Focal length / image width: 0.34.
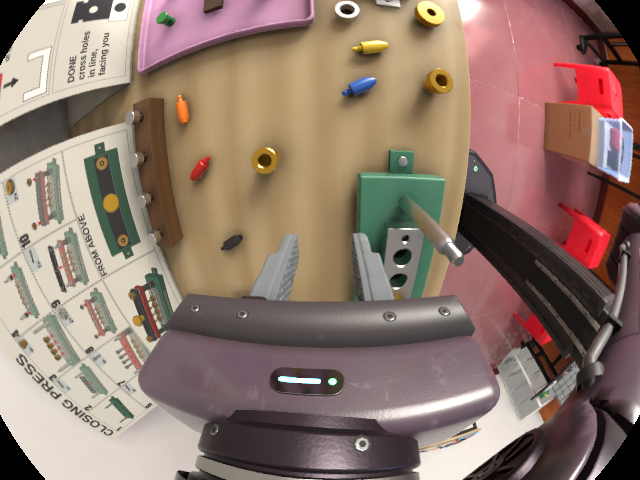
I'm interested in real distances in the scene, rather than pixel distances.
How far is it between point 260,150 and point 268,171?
19 mm

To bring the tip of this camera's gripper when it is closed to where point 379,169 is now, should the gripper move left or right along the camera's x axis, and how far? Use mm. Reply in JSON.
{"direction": "right", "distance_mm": 52}

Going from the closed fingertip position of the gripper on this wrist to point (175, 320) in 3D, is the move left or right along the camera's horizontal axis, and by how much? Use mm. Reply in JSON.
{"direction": "left", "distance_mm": 57}

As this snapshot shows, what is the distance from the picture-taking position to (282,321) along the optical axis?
6.8cm

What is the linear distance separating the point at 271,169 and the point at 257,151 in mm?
20

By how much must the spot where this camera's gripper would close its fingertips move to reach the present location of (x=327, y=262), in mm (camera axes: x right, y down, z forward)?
(5, 21, 81)

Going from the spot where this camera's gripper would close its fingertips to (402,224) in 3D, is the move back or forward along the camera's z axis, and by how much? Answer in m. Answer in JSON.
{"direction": "forward", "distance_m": 0.029}

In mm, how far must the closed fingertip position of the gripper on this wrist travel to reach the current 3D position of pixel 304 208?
67

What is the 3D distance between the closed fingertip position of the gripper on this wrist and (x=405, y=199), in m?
0.080

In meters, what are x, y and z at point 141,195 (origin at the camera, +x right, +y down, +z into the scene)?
(-0.182, -0.045, 0.169)

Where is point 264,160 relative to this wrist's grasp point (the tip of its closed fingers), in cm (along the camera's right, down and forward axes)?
(-5.3, -7.4, 1.7)

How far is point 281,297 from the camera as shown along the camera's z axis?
107 mm

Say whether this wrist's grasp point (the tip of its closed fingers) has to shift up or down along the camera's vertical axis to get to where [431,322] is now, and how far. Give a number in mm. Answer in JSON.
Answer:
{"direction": "down", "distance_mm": 23}

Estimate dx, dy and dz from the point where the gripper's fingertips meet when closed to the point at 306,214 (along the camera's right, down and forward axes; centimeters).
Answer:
(-1.7, -3.0, 5.6)

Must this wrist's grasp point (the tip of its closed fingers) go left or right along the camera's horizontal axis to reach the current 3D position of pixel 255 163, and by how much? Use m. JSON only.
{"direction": "left", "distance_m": 0.059}

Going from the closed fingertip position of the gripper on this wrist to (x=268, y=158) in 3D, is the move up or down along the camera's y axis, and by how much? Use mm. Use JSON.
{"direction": "up", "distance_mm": 75}

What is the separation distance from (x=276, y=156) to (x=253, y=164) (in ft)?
0.070

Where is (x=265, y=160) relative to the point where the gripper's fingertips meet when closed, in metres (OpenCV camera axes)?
(-0.052, -0.074, 0.017)

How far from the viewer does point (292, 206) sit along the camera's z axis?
0.217 meters

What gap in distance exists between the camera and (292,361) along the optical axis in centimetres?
5.3
